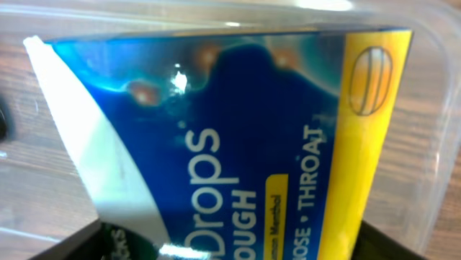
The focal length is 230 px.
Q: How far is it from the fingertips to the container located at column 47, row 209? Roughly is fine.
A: 22 cm
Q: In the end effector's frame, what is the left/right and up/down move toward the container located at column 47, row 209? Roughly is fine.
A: left by 17 cm / down by 9 cm
